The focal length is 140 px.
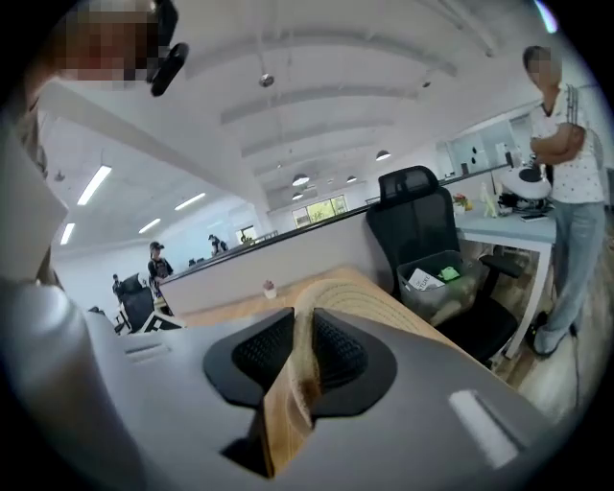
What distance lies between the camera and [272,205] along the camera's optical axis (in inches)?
260.66

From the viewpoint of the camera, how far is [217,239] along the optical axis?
16.174 ft

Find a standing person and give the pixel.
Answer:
(566,163)

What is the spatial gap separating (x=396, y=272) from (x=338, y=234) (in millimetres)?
376

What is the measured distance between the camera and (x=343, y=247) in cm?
82.1

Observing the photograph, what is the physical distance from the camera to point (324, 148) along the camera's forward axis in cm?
530.5

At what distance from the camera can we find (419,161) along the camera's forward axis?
13.860 ft

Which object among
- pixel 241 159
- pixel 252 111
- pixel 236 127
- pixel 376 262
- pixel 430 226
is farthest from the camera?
pixel 241 159

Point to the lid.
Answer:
(353, 294)

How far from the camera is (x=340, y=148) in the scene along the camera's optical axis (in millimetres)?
5490

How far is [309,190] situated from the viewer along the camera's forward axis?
22.084 ft

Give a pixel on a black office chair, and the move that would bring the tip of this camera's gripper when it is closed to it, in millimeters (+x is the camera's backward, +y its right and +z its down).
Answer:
(413, 215), offset (-581, 602, -200)

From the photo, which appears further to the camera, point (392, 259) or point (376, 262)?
point (376, 262)

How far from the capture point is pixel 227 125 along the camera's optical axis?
2583 millimetres

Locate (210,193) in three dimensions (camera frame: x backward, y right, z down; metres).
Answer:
(-4.920, -3.693, -1.896)

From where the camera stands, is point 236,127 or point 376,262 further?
point 236,127

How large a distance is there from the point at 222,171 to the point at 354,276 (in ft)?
9.668

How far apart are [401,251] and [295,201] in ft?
20.905

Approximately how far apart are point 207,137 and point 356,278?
306.4 cm

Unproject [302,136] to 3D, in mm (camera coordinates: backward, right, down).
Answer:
(-4216, -100, -3498)
